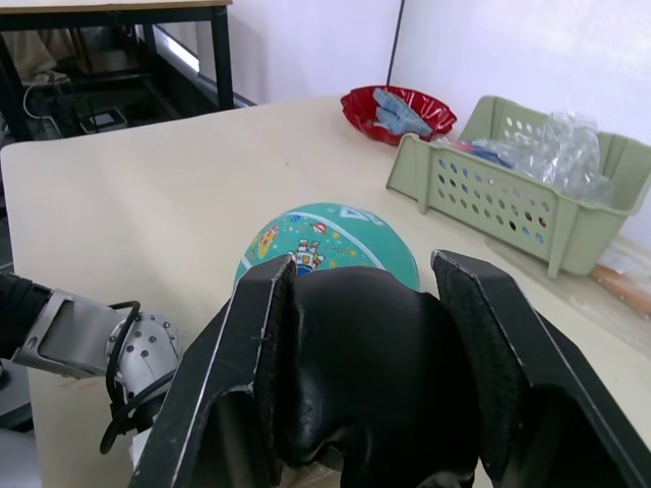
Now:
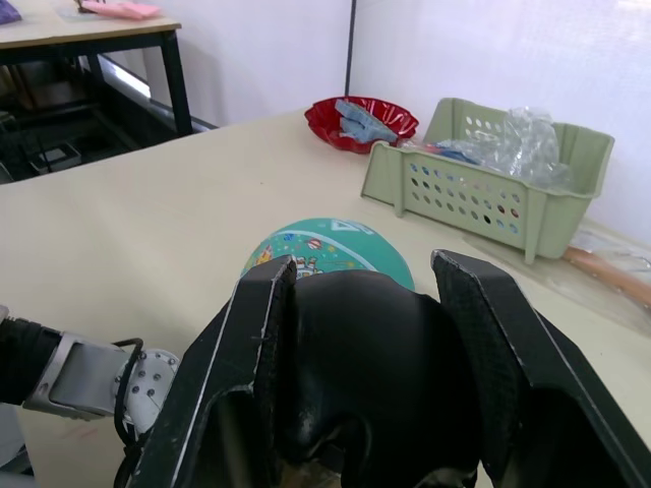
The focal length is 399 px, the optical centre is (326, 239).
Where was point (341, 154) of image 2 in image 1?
[373, 143]
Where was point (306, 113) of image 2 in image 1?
[342, 99]
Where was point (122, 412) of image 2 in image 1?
[115, 370]
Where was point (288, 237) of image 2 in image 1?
[295, 218]
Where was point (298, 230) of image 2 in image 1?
[306, 212]
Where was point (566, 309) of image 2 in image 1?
[583, 329]
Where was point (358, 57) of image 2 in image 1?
[404, 46]
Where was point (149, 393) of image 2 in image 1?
[142, 354]
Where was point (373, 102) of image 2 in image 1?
[413, 94]
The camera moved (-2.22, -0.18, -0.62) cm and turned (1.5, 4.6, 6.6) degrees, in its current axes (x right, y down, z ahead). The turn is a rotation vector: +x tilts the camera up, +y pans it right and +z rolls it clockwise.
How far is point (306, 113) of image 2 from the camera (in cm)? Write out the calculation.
Same point in image 1: (342, 99)
Lens distortion: small
Without the rotation = (342, 99) rotated by (-1.5, -4.6, -6.6) degrees = (295, 111)
Disparity in x = 295 - 306 = -11 px
Pixels from centre = 295 - 326 = -31 px
Depth = (focal length × move right - pixels from centre × move ahead) / disparity = (399 × (-2.22) - (-31) × (-0.62)) / (-11) = (-885.78 - 19.22) / (-11) = -905 / (-11) = 82.3 cm
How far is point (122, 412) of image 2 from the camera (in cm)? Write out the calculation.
Same point in image 1: (115, 370)
Lens distortion: small
Without the rotation = (115, 370) rotated by (-1.5, -4.6, -6.6) degrees = (88, 415)
Disparity in x = 88 - 122 = -34 px
Pixels from centre = 88 - 326 = -238 px
Depth = (focal length × move right - pixels from centre × move ahead) / disparity = (399 × (-2.22) - (-238) × (-0.62)) / (-34) = (-885.78 - 147.56) / (-34) = -1033.34 / (-34) = 30.4 cm
